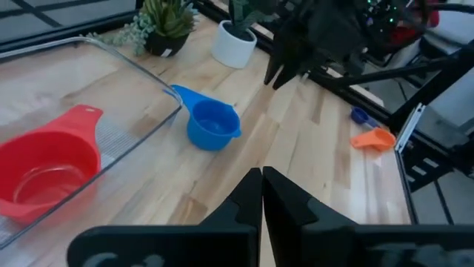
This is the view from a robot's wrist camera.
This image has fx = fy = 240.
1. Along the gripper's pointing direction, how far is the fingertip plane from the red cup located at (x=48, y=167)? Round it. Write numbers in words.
fourteen centimetres
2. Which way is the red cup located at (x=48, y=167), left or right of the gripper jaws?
left
